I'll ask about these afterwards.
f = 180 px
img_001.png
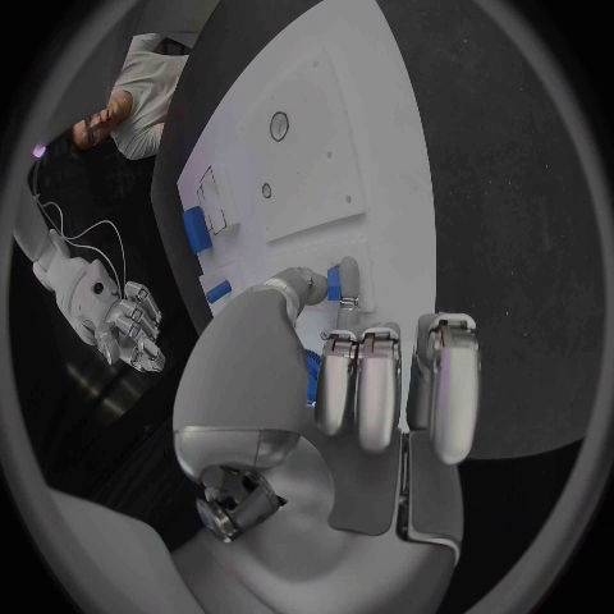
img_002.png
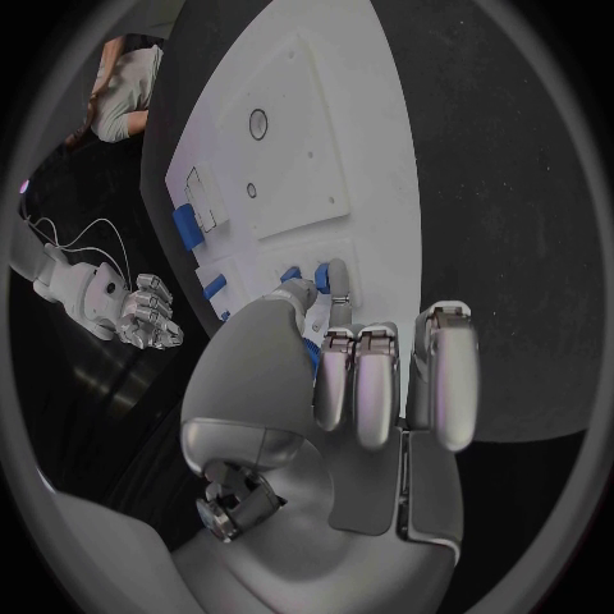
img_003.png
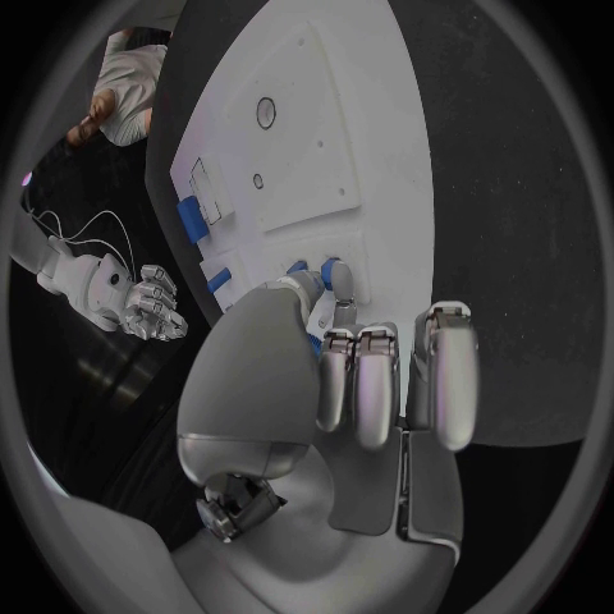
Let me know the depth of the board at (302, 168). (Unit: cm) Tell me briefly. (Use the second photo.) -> Roughly 11 cm.
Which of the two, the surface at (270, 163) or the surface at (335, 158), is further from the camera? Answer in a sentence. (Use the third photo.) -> The surface at (270, 163) is deeper.
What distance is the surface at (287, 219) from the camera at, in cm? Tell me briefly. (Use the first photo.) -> 15 cm or so.
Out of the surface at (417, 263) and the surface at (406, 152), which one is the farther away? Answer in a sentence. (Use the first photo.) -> I'd go with the surface at (417, 263).
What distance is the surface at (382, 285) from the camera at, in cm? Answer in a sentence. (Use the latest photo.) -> It's roughly 13 cm from the lens.
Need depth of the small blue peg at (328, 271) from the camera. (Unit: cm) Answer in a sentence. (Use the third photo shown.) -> That's 14 cm.
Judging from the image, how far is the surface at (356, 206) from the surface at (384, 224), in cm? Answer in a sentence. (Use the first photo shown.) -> I get 2 cm.
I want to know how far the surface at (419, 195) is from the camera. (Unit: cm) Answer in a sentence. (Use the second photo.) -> It's roughly 9 cm from the lens.
